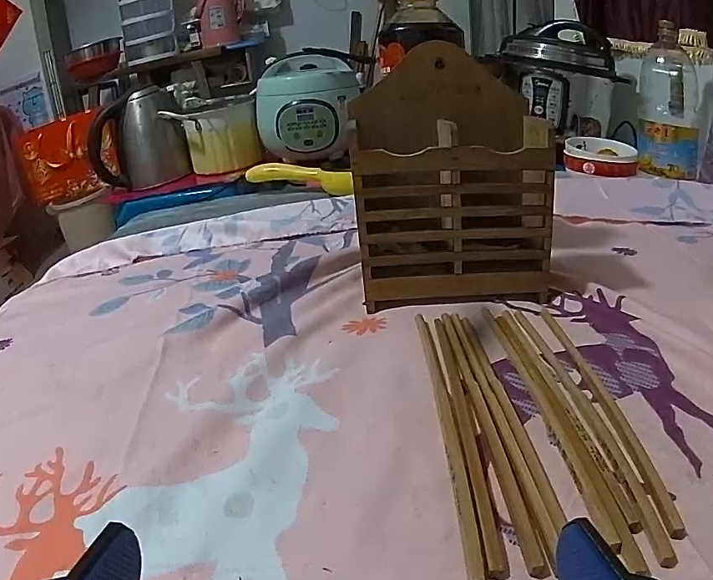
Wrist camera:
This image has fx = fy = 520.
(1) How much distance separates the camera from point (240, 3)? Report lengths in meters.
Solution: 1.921 m
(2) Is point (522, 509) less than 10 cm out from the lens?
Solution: no
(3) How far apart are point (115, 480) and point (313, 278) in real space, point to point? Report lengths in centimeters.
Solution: 25.2 cm
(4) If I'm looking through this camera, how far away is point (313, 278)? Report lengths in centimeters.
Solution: 43.7 cm
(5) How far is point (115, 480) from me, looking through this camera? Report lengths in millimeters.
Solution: 222 mm
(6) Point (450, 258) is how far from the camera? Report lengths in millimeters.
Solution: 366 mm
